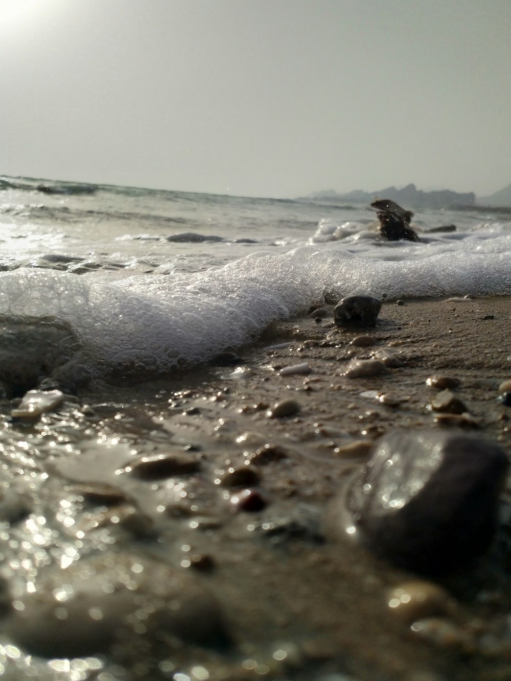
Could you estimate how far the spot at (161,558) is from the camera?
A: 19.4 centimetres
B: 9.8 centimetres
Answer: A
Between the wet stone at (114,608) and the small pebble at (162,466), what's the distance?
A: 2.9 centimetres
B: 6.0 centimetres
C: 12.4 centimetres
Answer: B
What's the range from the camera to the wet stone at (114,608)?
A: 33.0 centimetres
B: 17.8 centimetres
Answer: B
how far away is the small pebble at (162,466) from the camera in this shot
A: 23.2 centimetres
B: 59.4 centimetres
C: 37.2 centimetres
Answer: A
I'm wondering how far the spot at (161,558) is from the spot at (141,541).
Answer: 0.9 centimetres
